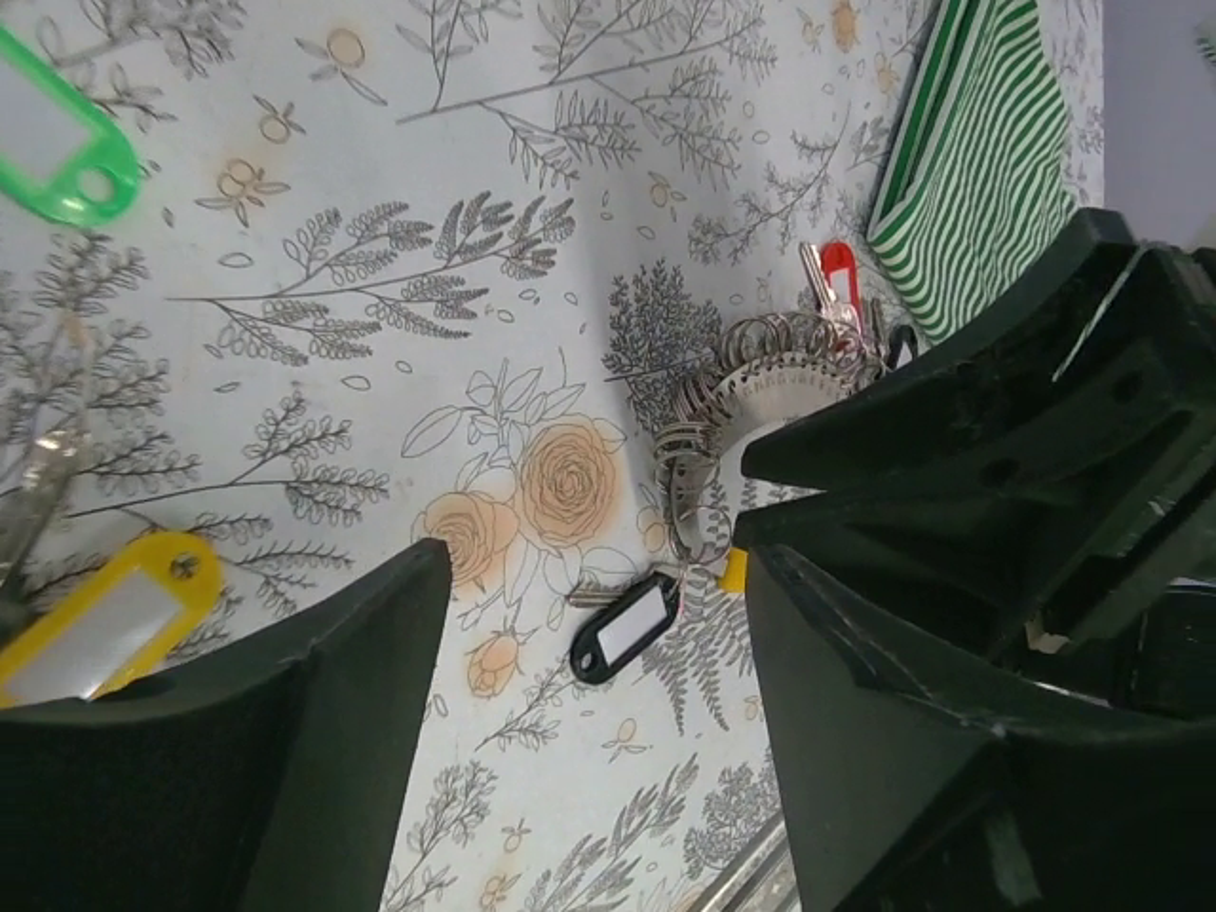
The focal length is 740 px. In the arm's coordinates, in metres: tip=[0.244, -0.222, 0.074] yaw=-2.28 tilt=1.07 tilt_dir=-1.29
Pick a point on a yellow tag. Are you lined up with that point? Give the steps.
Yellow tag: at (120, 622)
Going straight down, the gripper lands at: (427, 526)
Error right in the image: about -0.069 m
Error up in the image: about -0.013 m
Image right, in the arm's axes = (cos(yaw), sin(yaw)) = (cos(-2.28), sin(-2.28)) = (-0.651, -0.759)
Image up, in the arm's axes = (-sin(yaw), cos(yaw)) = (0.759, -0.651)
Move = error right * image right + error up * image up = -0.069 * (-0.651, -0.759) + (-0.013) * (0.759, -0.651) = (0.035, 0.061) m
New position = tip + move = (0.244, -0.222) + (0.035, 0.061) = (0.279, -0.161) m
Distance to move = sqrt(0.035^2 + 0.061^2) = 0.070 m
Lined up (within 0.02 m)? 0.070 >= 0.02, so no
